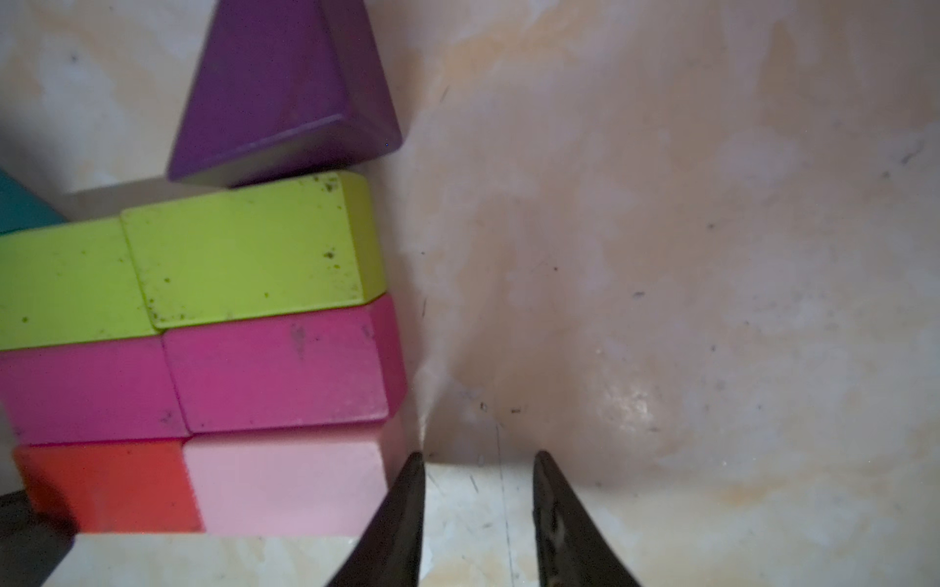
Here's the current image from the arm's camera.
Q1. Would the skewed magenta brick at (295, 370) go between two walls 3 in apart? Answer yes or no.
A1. Yes

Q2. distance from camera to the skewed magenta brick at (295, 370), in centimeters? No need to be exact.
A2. 9 cm

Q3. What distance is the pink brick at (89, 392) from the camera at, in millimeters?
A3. 94 mm

